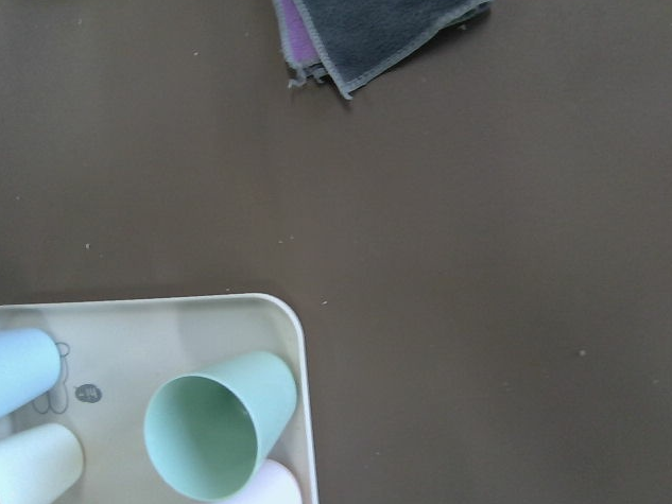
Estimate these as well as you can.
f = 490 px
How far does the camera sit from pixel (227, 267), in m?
In camera coordinates, pixel (227, 267) has a depth of 0.362 meters.

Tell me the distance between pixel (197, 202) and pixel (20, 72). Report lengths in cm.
The Euclidean distance from pixel (197, 202) to pixel (20, 72) measures 19.9 centimeters.

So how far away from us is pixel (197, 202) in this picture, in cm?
Looking through the camera, pixel (197, 202) is about 36.5 centimeters away.

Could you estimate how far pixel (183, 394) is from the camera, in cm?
Pixel (183, 394) lies at roughly 31.7 centimeters from the camera.

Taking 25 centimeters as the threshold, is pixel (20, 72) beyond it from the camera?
Yep

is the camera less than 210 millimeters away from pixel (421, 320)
Nope

